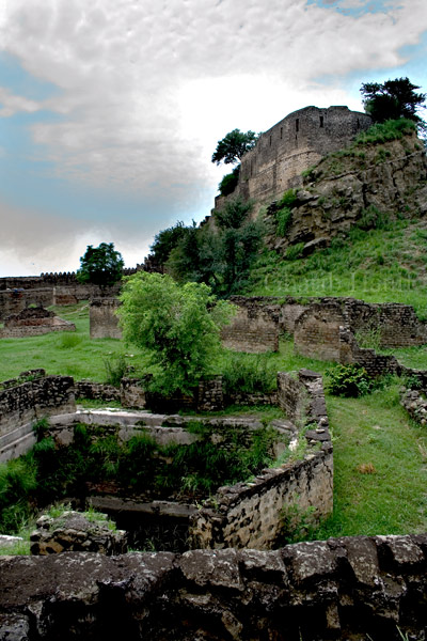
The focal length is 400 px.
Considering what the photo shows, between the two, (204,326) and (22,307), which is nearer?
(204,326)

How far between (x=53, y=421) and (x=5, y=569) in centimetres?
740

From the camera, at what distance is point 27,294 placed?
41.9 meters

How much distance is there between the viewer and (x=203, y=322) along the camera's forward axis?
10.2 m

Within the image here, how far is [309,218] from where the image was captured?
31.0 meters

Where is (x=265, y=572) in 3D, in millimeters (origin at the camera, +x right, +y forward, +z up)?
(368, 2822, -1787)

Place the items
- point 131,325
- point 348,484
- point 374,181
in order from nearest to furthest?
1. point 348,484
2. point 131,325
3. point 374,181

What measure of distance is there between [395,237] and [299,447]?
26.1 m

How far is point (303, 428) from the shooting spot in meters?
7.09

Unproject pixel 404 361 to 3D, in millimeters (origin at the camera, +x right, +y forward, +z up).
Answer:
(6376, 13281, -1375)

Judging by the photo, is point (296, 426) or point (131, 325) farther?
point (131, 325)

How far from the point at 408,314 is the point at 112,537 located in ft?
47.8

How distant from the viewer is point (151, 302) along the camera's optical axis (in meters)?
10.5

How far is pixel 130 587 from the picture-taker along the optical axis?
8.41 ft

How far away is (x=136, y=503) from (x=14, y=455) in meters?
2.89

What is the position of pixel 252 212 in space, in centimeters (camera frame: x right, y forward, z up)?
(398, 4056, 1107)

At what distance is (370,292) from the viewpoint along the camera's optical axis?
22.0 meters

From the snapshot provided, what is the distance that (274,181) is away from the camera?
3922 centimetres

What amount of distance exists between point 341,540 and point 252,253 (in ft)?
83.4

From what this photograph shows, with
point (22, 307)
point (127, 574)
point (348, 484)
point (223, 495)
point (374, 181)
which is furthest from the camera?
point (22, 307)

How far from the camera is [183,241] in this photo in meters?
27.7

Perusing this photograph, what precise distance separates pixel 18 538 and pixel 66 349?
1398 centimetres

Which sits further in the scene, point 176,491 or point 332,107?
point 332,107
